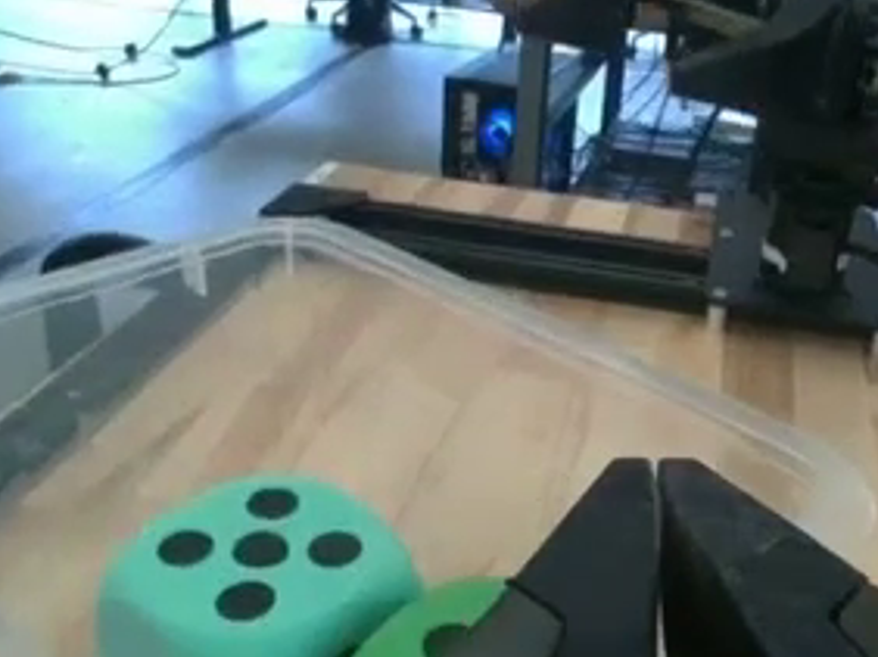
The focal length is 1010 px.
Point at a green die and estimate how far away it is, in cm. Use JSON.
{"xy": [259, 580], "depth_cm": 30.3}
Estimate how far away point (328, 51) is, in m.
4.56
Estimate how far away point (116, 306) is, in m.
0.33
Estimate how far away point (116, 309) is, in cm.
33.5
